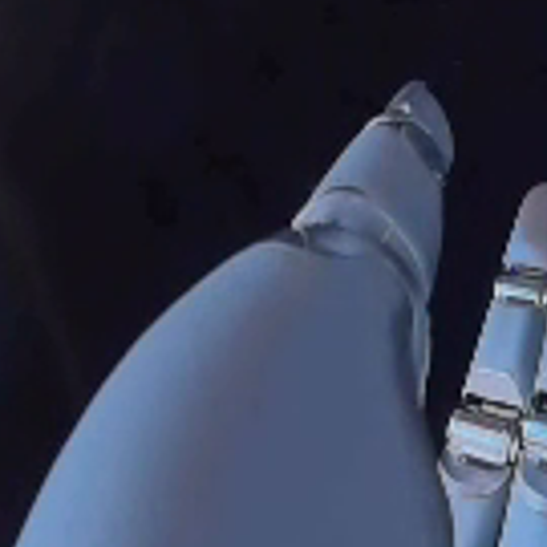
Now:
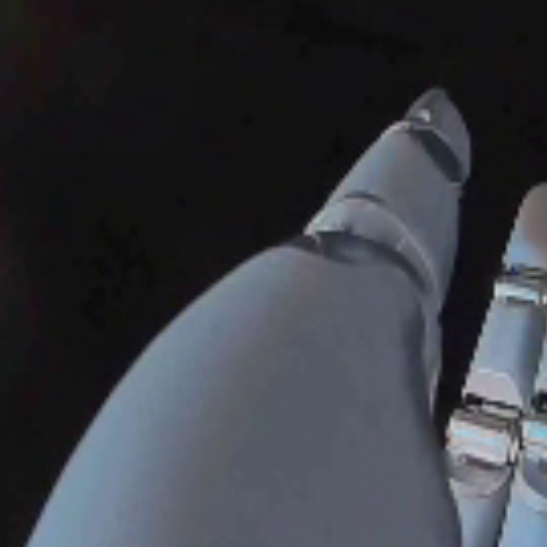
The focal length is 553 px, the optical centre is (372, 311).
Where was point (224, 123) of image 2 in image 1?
[241, 82]
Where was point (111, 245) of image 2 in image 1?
[130, 203]
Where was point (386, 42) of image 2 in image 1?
[399, 2]
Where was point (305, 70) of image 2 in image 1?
[320, 30]
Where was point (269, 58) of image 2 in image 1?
[284, 19]
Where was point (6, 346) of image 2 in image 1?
[26, 306]
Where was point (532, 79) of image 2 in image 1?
[543, 36]
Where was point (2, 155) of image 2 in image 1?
[18, 121]
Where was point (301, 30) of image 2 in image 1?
out of view
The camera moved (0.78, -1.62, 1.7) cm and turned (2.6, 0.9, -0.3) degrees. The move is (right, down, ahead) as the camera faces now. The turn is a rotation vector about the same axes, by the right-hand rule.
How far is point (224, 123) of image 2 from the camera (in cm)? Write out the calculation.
Match in image 1: (241, 82)
Lens distortion: too large to triangulate
Estimated depth ≈ 69.8 cm
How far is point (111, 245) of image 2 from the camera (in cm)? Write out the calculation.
Match in image 1: (130, 203)
Lens distortion: too large to triangulate
Estimated depth ≈ 69.7 cm
